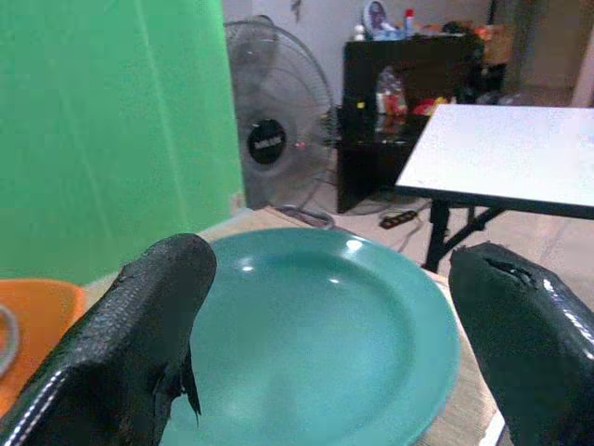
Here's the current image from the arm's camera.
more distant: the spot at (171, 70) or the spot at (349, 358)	The spot at (171, 70).
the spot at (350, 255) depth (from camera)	12.7 in.
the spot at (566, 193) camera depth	19.8 in.
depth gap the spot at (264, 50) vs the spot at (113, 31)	16.7 in.
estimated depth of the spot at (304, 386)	9.2 in.
